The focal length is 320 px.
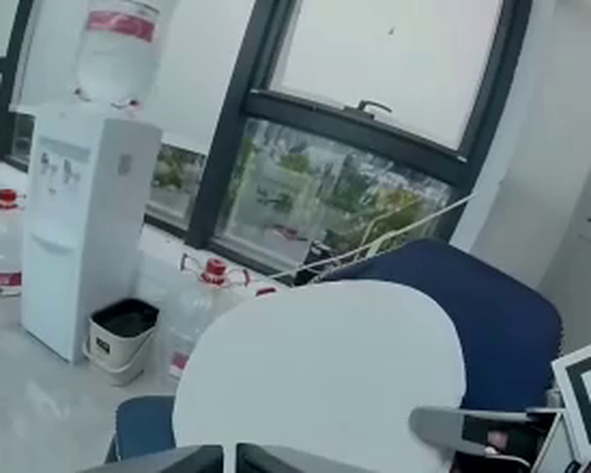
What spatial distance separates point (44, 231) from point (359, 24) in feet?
4.459

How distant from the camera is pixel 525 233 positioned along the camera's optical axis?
25.90 inches

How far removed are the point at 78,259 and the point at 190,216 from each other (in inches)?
28.22

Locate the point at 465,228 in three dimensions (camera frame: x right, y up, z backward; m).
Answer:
(0.594, 0.036, -1.122)

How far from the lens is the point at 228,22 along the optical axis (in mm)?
1320

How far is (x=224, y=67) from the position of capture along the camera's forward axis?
1.354 meters

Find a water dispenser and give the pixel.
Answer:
(97,205)

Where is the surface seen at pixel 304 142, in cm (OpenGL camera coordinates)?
(4.1, 38.9, -136.4)

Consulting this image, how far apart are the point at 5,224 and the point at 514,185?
1541mm

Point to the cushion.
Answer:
(327, 377)

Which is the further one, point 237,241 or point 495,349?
point 237,241

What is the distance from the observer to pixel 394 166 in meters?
1.300

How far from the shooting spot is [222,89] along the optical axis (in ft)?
4.501

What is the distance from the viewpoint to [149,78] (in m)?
0.888

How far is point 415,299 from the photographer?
340mm

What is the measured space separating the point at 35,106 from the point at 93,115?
1519 millimetres

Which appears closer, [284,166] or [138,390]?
[138,390]

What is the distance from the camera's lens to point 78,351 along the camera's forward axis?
35.65 inches

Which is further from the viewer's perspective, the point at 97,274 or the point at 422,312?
the point at 97,274
